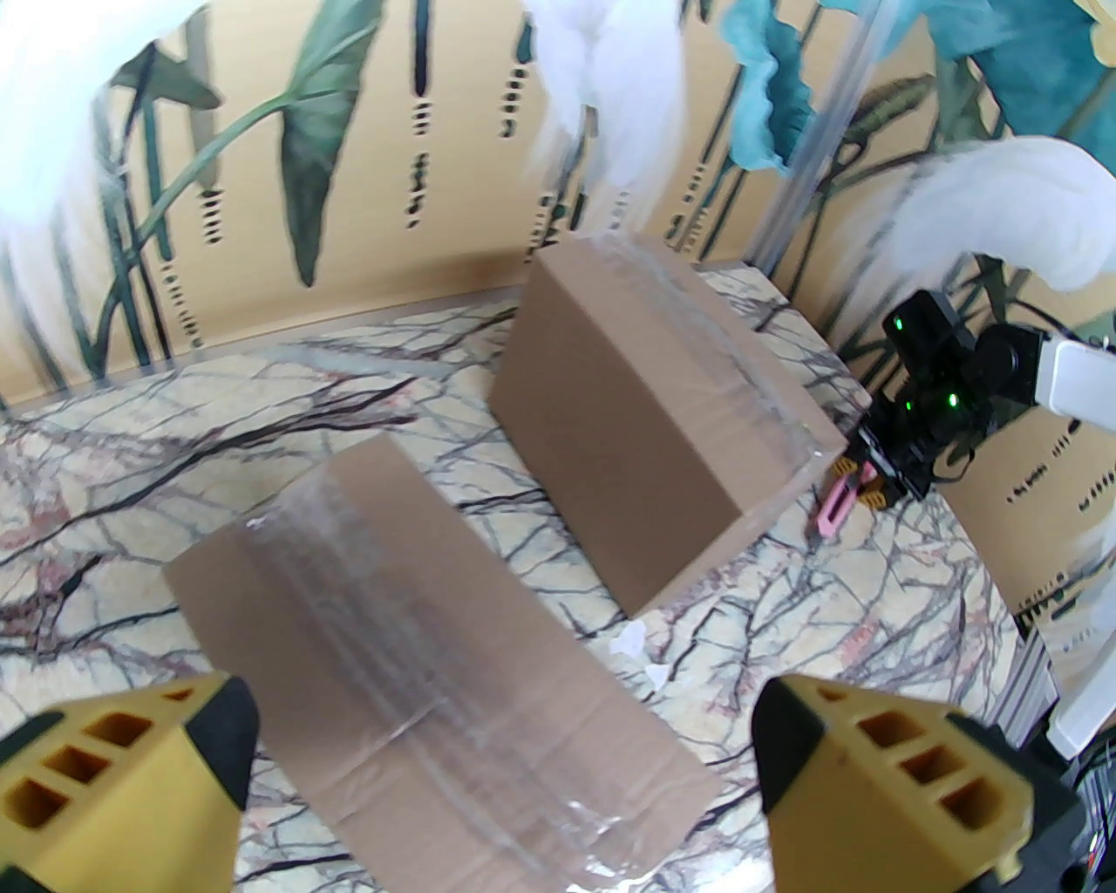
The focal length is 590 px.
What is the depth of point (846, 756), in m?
0.060
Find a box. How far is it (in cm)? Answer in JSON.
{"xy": [668, 435], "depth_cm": 33.0}
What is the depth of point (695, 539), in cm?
33.1
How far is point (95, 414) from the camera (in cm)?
42.7
